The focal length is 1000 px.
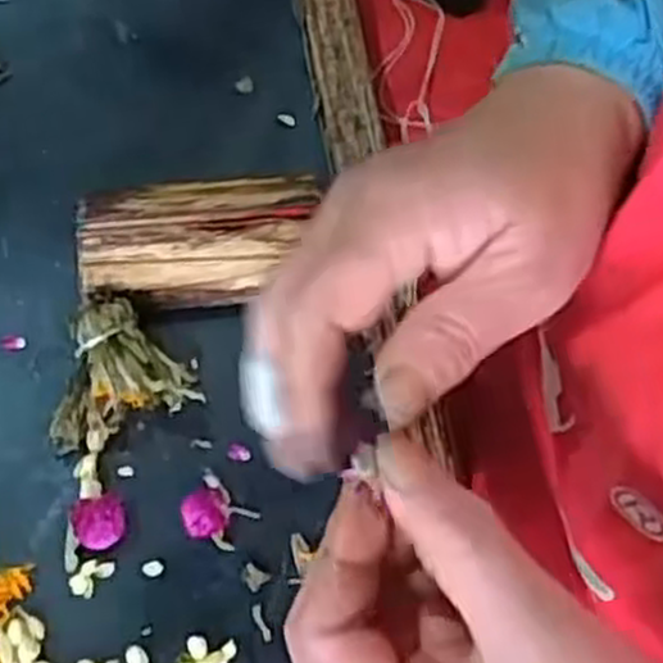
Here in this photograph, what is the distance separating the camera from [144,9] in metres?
0.448

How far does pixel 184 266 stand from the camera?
382mm

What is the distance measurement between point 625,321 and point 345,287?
0.259 ft

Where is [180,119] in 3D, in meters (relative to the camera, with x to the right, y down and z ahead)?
(-0.068, -0.095, 0.433)

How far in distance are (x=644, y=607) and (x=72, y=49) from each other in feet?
1.053

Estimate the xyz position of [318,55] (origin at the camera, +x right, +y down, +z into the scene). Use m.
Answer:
(-0.007, -0.126, 0.447)

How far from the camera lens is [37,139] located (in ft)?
1.374

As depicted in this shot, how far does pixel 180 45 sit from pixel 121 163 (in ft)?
0.223

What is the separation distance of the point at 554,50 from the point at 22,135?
22.6cm

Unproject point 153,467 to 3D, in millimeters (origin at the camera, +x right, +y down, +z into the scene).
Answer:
(-70, 52, 386)

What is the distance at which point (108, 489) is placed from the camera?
1.251ft

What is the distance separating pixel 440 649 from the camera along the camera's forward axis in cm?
30.6

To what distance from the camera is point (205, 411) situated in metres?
0.395

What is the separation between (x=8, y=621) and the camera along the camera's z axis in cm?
36.0

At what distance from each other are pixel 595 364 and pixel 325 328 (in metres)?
0.079

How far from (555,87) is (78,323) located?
0.190 m

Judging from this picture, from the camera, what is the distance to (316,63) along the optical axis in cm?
44.5

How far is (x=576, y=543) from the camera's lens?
38.1 cm
